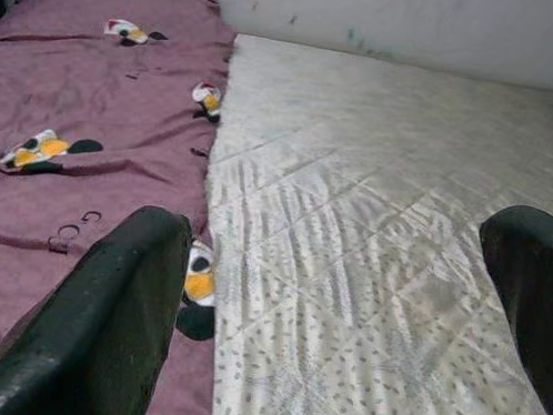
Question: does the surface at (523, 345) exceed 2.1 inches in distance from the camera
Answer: yes

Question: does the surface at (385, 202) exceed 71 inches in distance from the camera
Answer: no

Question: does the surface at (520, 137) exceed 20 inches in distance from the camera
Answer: yes

